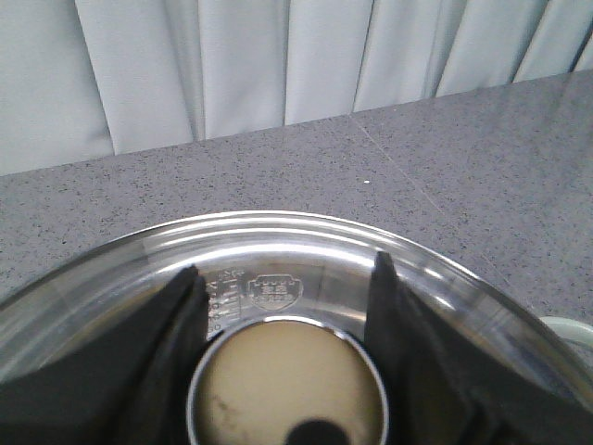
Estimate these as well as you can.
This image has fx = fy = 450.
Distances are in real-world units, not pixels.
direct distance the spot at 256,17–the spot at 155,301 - 15.7 inches.
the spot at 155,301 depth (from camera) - 3.8 inches.
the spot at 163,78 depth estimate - 17.1 inches.
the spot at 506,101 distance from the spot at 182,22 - 17.0 inches.
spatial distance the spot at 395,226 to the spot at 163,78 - 10.2 inches.
